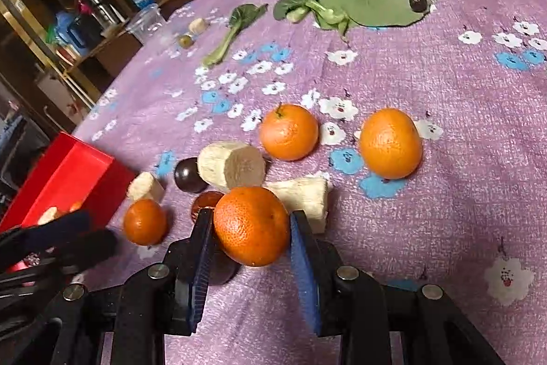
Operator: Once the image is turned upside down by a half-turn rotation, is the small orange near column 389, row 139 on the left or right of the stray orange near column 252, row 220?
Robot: Left
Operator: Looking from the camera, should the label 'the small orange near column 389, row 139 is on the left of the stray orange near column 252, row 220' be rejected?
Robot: Yes
